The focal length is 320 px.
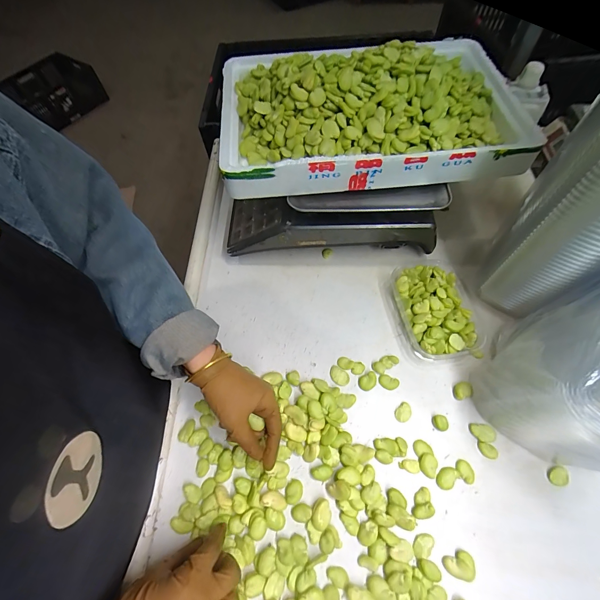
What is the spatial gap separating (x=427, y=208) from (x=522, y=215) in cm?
12.9

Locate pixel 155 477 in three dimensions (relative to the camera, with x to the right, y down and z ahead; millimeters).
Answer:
(-176, 216, 384)

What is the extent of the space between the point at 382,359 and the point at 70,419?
14.71 inches

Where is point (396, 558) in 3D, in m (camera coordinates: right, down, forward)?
(0.108, 0.289, 0.353)

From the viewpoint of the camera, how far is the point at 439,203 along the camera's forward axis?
0.47 m

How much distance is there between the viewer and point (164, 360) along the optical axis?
0.35m

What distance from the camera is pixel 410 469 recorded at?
1.316 ft

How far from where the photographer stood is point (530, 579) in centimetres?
35.1

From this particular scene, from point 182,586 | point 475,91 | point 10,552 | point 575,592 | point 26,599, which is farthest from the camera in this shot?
point 475,91

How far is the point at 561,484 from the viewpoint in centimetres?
38.7

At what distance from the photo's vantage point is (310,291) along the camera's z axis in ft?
1.74

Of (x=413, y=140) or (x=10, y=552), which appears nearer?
(x=10, y=552)

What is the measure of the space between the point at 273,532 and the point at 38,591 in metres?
0.23

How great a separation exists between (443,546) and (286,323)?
0.34 metres

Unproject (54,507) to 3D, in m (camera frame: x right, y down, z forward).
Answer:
(-0.159, 0.135, 0.205)

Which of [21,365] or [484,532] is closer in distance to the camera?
[21,365]

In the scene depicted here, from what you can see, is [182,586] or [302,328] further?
[302,328]

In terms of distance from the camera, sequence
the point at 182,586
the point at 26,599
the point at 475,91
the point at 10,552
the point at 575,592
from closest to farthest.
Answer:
the point at 10,552
the point at 26,599
the point at 182,586
the point at 575,592
the point at 475,91

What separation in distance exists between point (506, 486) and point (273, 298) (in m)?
0.41

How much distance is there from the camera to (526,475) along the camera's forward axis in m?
0.40

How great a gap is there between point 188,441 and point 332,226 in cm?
36.4

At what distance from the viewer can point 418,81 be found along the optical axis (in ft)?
1.48

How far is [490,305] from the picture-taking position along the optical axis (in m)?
0.51
